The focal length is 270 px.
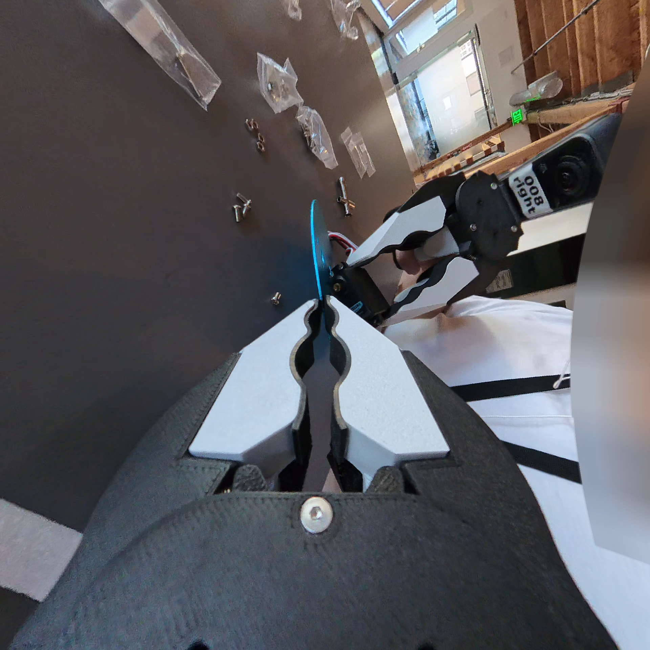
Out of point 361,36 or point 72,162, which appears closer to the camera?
point 72,162

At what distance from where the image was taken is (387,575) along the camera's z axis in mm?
43

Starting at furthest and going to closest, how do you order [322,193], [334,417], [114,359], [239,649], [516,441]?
[322,193]
[516,441]
[114,359]
[334,417]
[239,649]

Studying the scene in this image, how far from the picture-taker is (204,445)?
6.6cm

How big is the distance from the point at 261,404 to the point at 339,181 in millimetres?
309

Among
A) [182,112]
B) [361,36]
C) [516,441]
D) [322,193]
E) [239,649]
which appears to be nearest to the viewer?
[239,649]

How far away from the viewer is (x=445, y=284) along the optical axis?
22.2cm

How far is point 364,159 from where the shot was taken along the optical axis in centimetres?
42.4

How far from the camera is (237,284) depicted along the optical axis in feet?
0.541

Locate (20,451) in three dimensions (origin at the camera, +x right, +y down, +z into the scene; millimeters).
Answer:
(-91, 38, 82)

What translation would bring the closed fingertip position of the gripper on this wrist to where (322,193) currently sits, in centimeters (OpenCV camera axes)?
(-0.2, -12.3, 13.1)

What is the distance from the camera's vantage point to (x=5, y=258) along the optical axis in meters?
0.088

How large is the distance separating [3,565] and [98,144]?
15.0cm

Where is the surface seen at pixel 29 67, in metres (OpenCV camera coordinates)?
(-0.113, -0.098, 0.104)

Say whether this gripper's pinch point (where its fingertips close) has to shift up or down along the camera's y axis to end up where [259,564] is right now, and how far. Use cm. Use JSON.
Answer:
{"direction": "down", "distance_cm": 5.3}

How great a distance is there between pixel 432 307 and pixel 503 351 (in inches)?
4.02

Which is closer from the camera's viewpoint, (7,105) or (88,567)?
(88,567)

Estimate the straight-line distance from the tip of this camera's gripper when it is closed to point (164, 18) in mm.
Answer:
188

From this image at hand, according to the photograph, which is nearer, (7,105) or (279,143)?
(7,105)

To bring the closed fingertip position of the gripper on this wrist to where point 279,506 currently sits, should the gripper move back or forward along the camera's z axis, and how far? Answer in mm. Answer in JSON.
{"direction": "back", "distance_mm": 101}

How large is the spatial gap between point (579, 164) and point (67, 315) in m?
0.273

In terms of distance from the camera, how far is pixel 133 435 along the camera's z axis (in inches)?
4.18

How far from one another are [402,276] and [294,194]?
258 millimetres

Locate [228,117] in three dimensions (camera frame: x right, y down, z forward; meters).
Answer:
(-0.067, -0.145, 0.191)

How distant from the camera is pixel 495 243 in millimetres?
232

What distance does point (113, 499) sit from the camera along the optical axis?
5.6 centimetres

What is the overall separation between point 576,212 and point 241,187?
5.901 m
